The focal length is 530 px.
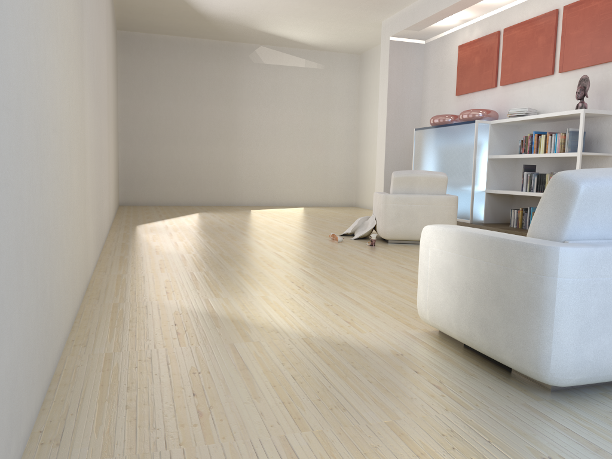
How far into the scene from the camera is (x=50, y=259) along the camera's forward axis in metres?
2.01

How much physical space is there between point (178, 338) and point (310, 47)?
10.4m

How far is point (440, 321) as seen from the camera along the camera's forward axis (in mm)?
2515

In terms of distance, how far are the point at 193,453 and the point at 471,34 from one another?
27.1ft

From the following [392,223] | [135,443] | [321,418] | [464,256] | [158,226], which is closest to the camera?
[135,443]

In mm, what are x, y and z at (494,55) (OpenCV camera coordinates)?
(2752, -2542, 7734)

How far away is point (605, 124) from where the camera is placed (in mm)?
5968

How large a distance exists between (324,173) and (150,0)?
17.6 feet

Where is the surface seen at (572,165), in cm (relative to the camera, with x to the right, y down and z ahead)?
(323, -78, 642)

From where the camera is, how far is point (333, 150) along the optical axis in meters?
12.5

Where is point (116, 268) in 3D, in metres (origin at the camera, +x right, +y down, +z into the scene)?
(-1.52, 0.31, 4.23)

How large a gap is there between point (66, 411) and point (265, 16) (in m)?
9.00

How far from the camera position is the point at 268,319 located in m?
2.90

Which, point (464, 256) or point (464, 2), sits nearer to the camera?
point (464, 256)

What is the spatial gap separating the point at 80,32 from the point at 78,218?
1179mm

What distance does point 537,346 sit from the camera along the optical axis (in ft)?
6.32

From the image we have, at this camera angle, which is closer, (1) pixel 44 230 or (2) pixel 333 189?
(1) pixel 44 230

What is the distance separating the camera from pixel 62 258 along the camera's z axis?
7.66 ft

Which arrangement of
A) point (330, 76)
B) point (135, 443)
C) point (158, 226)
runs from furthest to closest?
point (330, 76) → point (158, 226) → point (135, 443)

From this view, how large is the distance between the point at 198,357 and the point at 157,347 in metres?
0.23

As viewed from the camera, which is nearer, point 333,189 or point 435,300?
point 435,300

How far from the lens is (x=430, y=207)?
19.8 feet

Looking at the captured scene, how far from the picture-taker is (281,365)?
7.27 ft
